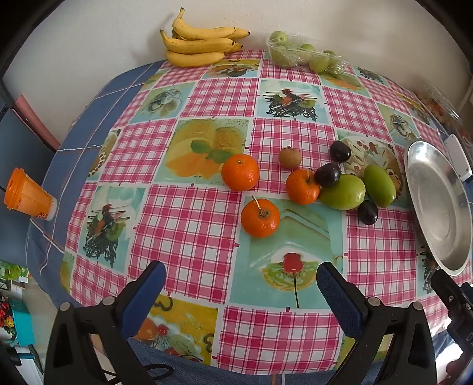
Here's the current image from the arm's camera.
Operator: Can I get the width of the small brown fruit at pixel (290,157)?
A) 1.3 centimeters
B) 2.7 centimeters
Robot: B)
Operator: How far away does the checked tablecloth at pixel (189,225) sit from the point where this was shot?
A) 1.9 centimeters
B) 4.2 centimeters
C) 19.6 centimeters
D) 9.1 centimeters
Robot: C)
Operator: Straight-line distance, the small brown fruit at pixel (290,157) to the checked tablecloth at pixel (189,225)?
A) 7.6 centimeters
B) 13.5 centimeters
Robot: B)
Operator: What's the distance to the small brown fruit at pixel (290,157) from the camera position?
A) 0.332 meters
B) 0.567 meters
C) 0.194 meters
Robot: C)
